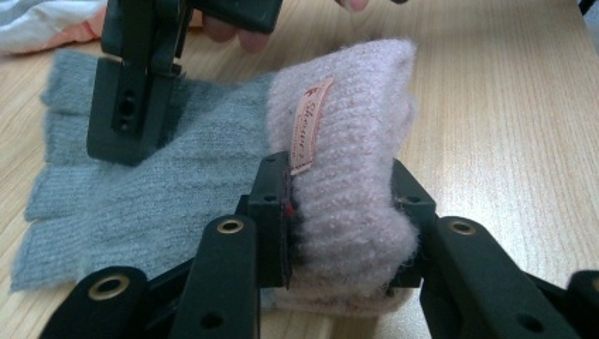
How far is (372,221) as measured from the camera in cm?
7.2

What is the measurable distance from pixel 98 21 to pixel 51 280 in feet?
0.56

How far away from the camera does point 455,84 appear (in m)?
0.16

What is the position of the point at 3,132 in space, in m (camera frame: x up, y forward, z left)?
(0.021, 0.172, 0.167)

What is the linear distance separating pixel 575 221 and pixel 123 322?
143 millimetres

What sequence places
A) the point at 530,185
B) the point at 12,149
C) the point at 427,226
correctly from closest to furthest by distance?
the point at 427,226 < the point at 530,185 < the point at 12,149

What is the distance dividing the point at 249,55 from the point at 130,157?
0.10 metres

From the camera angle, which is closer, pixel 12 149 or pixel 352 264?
pixel 352 264

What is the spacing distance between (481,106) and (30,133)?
0.24m

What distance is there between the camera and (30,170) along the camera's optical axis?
153 millimetres

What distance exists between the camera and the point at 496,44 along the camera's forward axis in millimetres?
169

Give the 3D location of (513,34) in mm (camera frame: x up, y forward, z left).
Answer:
(77, 173, -122)

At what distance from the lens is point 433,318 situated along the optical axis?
0.07 meters

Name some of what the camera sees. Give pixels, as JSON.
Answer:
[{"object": "pale pink cuff", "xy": [353, 141]}]

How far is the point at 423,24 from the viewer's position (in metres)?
0.19

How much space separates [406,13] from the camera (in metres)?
0.20

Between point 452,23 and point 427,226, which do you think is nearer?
point 427,226

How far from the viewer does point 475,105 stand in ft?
0.48
